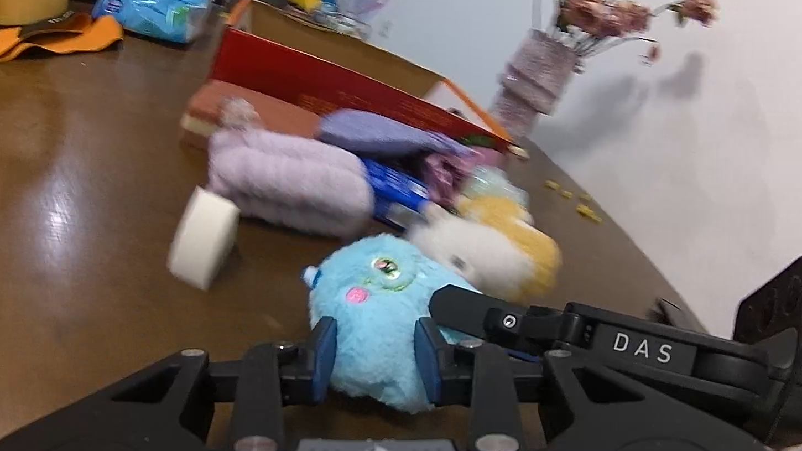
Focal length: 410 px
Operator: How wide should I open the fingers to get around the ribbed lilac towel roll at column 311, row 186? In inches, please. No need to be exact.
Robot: It's about 2 in across.
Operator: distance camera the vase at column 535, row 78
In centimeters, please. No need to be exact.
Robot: 75 cm or so.
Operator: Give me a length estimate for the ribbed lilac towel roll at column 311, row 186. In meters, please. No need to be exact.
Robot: Maybe 0.10 m.
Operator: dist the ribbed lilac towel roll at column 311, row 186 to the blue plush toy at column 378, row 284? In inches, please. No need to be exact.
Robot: roughly 4 in
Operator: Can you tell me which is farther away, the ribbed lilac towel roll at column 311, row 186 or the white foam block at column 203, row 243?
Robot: That's the ribbed lilac towel roll.
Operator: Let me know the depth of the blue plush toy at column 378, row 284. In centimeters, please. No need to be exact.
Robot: The camera is 16 cm from the blue plush toy at column 378, row 284.
